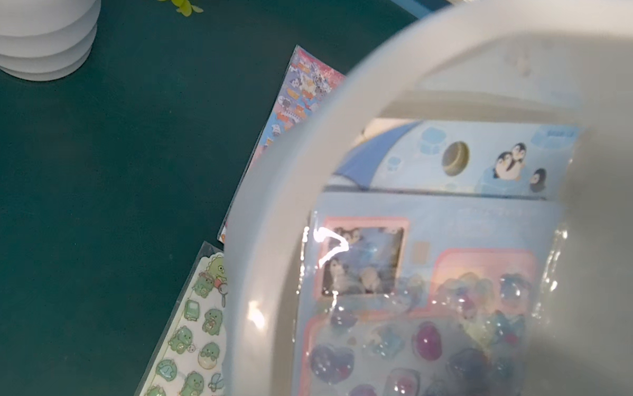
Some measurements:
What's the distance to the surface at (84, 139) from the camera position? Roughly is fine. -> approx. 10 in
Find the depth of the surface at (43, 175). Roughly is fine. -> approx. 9 in
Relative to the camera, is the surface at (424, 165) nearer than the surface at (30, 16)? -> yes
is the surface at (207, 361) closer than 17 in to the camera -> yes
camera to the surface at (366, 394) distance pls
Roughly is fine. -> approx. 5 in
